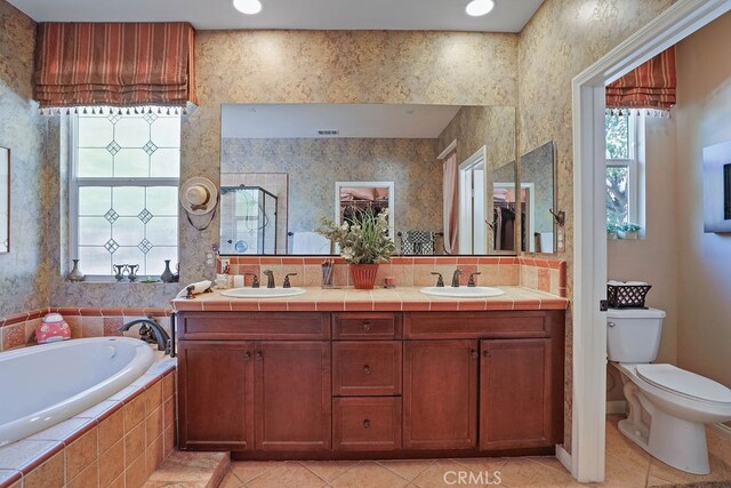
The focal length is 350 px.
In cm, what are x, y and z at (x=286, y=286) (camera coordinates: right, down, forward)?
(-52, 28, 231)

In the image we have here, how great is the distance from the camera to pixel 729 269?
2.14 m

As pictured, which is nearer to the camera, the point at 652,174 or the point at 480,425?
the point at 480,425

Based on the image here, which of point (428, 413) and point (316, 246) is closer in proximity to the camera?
point (428, 413)

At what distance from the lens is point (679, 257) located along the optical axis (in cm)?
242

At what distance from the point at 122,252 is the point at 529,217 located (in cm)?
281

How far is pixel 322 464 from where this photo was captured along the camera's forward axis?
1876mm

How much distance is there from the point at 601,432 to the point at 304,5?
2.85 meters

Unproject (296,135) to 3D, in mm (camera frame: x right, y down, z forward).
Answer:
(-473, -743, 2412)

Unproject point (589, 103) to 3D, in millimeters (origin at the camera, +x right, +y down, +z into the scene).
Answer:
(1104, -691, 1732)

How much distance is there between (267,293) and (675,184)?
2.84 metres

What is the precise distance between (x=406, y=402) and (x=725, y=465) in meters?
1.73

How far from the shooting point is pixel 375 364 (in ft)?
6.06

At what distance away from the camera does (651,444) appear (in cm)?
198

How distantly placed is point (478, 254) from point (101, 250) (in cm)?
266

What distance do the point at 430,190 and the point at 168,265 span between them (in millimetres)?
1869

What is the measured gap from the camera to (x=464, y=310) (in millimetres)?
1848

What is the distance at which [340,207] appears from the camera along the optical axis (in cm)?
240

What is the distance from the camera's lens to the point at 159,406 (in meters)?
1.73

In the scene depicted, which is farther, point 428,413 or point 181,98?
point 181,98

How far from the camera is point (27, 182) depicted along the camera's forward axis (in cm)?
222
